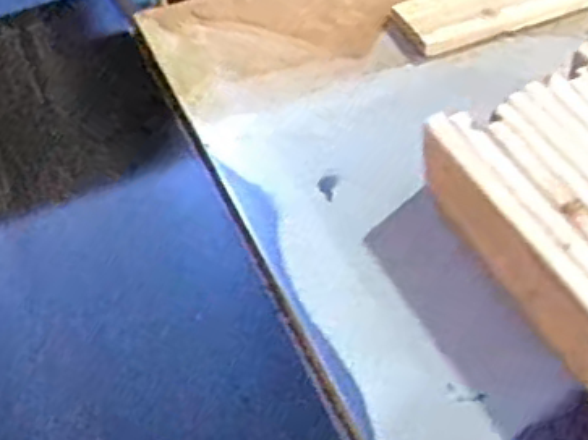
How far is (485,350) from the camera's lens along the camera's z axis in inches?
28.49

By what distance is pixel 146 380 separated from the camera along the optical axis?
752 mm

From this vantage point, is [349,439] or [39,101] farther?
[39,101]

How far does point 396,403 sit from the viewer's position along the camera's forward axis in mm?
710

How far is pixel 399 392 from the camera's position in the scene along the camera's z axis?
71.7 centimetres

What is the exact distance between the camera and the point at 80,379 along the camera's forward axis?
0.755m

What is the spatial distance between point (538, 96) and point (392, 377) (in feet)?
0.914

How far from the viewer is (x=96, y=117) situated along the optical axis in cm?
95.2

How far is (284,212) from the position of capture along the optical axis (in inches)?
33.18

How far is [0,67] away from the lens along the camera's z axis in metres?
0.989

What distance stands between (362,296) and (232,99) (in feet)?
0.868

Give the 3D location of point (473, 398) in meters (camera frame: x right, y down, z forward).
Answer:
(0.134, 0.133, 0.703)

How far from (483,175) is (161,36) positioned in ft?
1.411

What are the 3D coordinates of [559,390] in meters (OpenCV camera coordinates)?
(0.195, 0.126, 0.694)

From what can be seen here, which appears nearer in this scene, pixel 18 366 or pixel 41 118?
pixel 18 366

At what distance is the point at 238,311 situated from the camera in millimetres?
781

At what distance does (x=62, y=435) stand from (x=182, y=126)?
33.0 centimetres

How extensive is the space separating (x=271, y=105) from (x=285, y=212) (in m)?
0.137

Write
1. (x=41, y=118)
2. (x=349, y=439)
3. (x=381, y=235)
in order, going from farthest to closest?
1. (x=41, y=118)
2. (x=381, y=235)
3. (x=349, y=439)

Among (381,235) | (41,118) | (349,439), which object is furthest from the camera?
(41,118)

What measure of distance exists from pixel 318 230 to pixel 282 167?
0.079 meters

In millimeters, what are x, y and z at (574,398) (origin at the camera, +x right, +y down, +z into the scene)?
(205, 131, 690)
